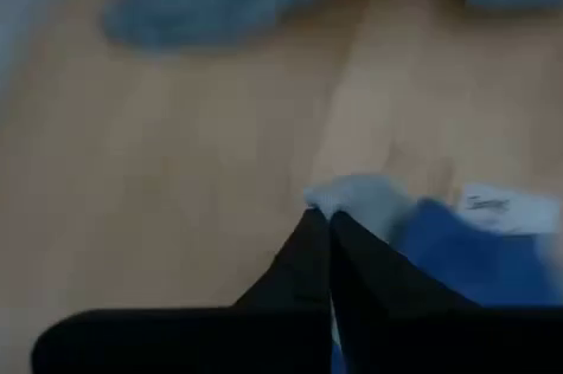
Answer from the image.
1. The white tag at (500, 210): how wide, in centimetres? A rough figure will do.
~3 cm
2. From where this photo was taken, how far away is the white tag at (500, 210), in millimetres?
~222 mm
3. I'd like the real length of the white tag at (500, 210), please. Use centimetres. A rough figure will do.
~6 cm
